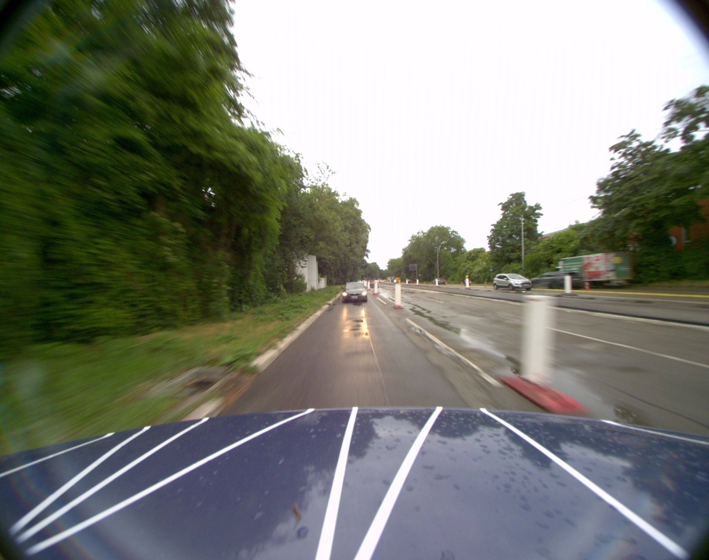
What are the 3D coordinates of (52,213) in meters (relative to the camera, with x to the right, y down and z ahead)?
(-5.72, -1.31, 4.69)

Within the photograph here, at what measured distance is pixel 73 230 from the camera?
196 inches

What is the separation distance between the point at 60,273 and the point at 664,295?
89.7 ft

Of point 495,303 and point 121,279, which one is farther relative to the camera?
point 495,303

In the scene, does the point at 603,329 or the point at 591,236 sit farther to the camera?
the point at 591,236

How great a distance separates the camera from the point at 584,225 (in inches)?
1110

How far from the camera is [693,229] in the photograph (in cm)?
2195

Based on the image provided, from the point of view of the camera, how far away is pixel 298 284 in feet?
80.4

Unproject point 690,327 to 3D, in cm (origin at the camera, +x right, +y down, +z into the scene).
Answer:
(966, 130, 719)

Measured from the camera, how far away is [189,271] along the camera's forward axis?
24.2ft

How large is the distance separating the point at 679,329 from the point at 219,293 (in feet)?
43.7

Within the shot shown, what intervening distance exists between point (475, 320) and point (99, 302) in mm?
11233

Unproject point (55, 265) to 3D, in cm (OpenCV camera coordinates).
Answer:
(-582, -32, 483)

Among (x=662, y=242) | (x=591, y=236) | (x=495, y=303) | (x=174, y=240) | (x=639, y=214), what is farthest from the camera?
(x=591, y=236)

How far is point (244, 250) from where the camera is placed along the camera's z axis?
11.0 metres

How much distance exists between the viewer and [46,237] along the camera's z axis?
4687 mm

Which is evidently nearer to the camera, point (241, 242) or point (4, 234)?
point (4, 234)

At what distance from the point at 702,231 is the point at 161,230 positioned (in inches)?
1486

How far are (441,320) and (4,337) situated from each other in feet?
36.5

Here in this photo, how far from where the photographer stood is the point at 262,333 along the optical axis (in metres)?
7.20

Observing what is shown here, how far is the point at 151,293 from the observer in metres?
6.02

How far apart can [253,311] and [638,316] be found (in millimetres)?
15251

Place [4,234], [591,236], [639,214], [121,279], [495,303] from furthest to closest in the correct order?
[591,236] > [639,214] > [495,303] > [121,279] > [4,234]
